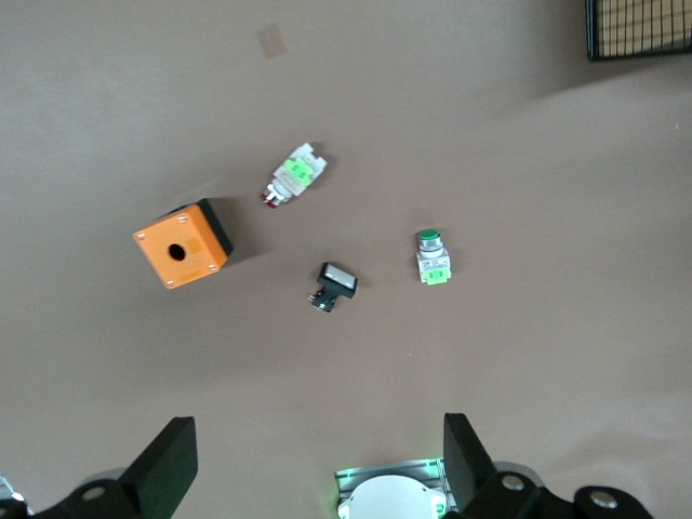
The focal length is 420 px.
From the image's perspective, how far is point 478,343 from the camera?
1.936 ft

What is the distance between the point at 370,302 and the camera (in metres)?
0.569

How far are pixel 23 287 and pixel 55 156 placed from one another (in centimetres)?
20.4

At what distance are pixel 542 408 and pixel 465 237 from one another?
1.028 feet

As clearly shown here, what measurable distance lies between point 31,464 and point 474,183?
0.855 metres

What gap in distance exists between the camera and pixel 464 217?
51.5 centimetres

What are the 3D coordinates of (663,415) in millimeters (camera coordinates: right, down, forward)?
(478, 231, 632)

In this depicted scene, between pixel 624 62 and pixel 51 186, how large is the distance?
0.675 metres

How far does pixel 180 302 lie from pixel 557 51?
0.549 m

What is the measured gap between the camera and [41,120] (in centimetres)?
48.3

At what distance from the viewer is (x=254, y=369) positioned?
62.1 centimetres

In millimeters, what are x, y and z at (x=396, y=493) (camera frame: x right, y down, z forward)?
(76, 370, 672)

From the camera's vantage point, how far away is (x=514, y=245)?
0.528 meters

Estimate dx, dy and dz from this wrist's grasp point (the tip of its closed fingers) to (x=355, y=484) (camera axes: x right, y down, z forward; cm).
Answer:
(2.0, 31.7, 55.2)

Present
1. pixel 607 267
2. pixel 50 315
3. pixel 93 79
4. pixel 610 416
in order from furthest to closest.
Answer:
1. pixel 610 416
2. pixel 50 315
3. pixel 607 267
4. pixel 93 79

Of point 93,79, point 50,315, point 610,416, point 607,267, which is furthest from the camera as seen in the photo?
point 610,416

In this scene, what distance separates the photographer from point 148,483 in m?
0.115

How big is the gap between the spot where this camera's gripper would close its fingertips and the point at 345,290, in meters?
0.364

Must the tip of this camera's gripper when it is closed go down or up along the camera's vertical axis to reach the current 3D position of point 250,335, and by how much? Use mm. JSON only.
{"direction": "down", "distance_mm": 40}

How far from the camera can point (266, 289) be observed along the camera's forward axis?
565 millimetres

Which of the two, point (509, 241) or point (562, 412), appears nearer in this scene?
point (509, 241)

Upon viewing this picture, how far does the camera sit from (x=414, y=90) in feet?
1.501

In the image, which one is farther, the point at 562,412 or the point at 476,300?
the point at 562,412

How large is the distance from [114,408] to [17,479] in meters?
0.270

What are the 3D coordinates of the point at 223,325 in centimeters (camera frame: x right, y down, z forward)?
(-17.8, 8.8, 59.2)

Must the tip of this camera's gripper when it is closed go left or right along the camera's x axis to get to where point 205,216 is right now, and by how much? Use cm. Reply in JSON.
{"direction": "left", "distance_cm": 16.1}
